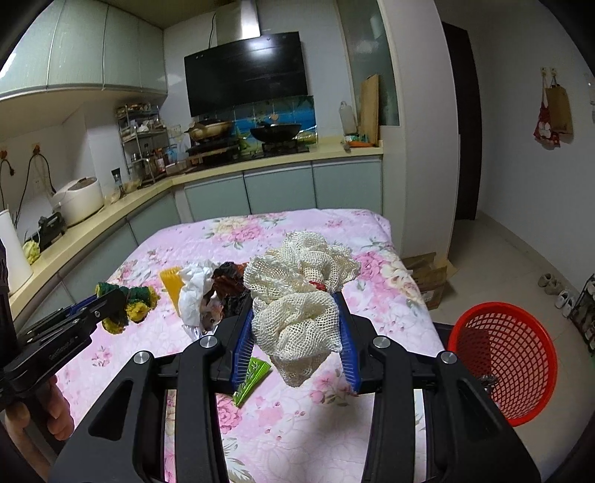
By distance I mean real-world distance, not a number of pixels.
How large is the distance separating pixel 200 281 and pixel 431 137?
1018mm

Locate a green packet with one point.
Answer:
(252, 375)

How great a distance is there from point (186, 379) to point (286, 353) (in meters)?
0.043

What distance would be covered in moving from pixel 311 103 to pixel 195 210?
1090mm

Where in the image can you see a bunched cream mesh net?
(297, 293)

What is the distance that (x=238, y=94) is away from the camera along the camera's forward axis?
1.293 meters

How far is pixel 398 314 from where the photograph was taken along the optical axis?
0.856ft

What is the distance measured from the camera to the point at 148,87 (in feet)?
3.490

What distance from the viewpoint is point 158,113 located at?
4.341ft

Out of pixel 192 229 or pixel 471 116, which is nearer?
pixel 192 229

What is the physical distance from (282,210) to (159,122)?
3.896 ft

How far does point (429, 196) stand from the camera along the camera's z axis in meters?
0.918

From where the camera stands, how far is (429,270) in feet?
3.183

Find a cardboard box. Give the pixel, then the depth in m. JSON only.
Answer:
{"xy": [428, 275], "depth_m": 0.956}

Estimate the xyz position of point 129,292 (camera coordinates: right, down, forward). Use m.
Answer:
(-0.159, 0.047, 0.175)

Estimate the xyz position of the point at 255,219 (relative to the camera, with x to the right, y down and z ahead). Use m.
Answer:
(-0.103, -0.063, 0.590)

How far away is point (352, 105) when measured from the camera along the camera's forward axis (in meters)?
1.425

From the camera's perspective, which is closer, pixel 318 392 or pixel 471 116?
pixel 318 392

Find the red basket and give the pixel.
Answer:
[510, 357]

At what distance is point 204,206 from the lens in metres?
1.221

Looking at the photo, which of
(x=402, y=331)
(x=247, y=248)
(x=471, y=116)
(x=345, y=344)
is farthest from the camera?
(x=471, y=116)
